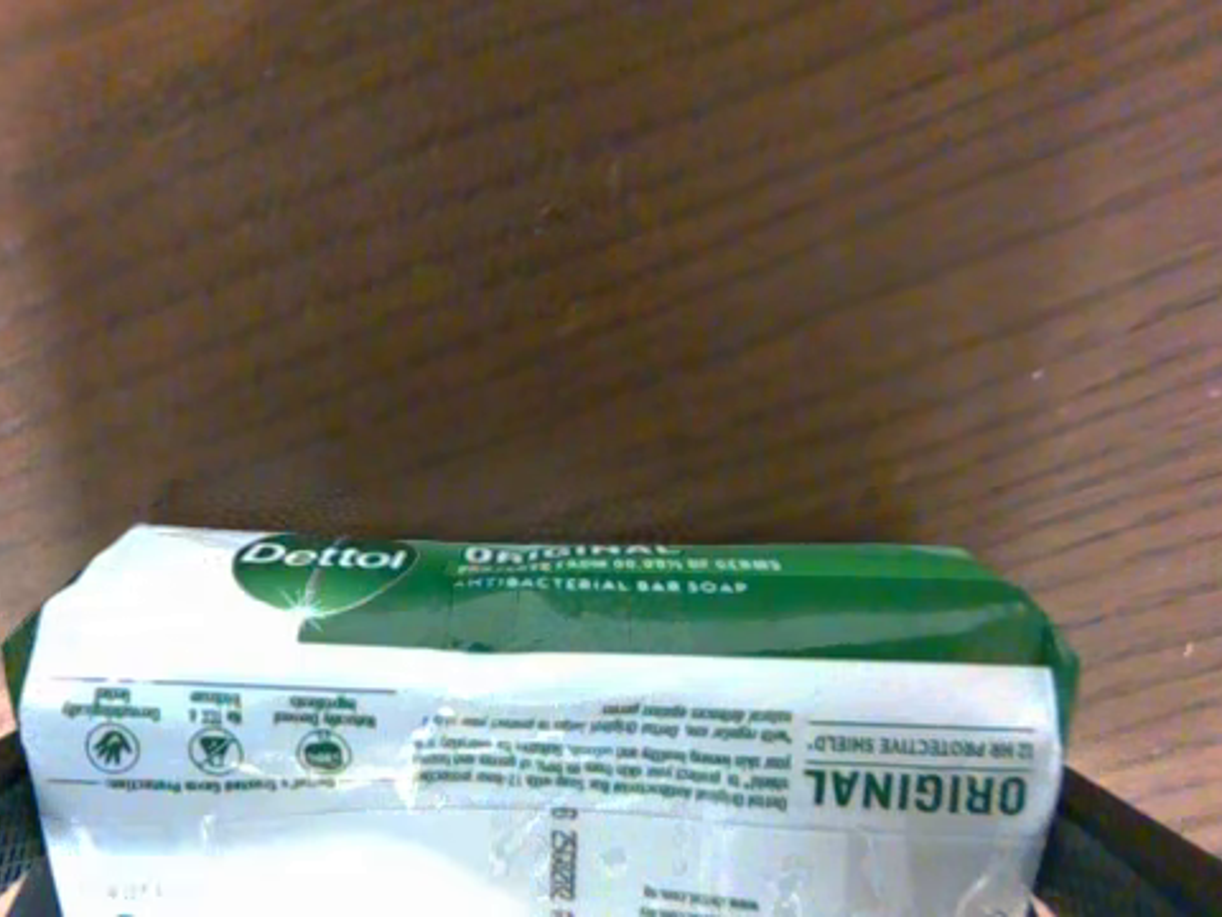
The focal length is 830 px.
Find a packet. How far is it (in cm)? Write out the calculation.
Location: (543, 727)
Opposite edges: (19, 720), (1067, 720)
Span in pixels = 1067 - 19 = 1048 px
True span ≈ 8.5 cm
Depth = focal length · true span / span in pixels = 830 · 8.5 / 1048 = 6.7 cm
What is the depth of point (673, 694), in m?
0.064
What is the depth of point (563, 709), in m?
0.065
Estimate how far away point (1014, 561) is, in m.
0.090
